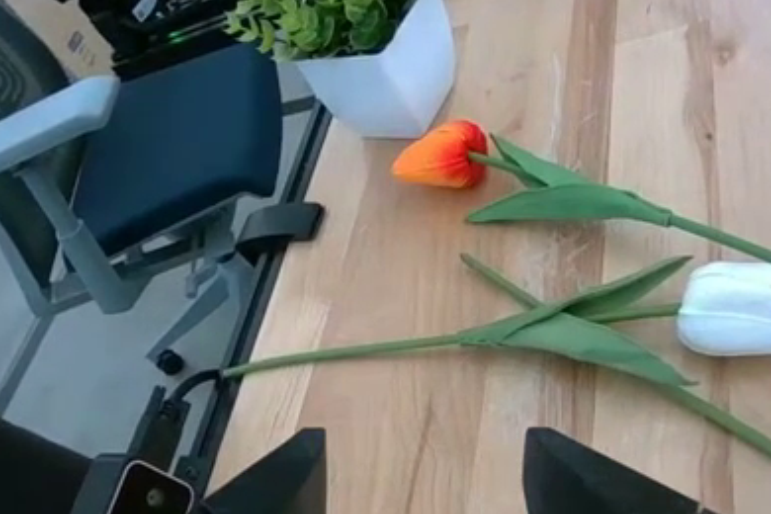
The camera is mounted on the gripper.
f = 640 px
Would nudging the orange tulip located at 437,153 leftward in the camera's view give it more room from the white tulip located at 744,307?
yes
Moving a pointer rightward across the image, is the white tulip located at 744,307 reached after the orange tulip located at 437,153?
yes
Of the statements the white tulip located at 744,307 is nearer or the orange tulip located at 437,153 is nearer, regarding closeness to the lens, which one is an error?
the orange tulip is nearer
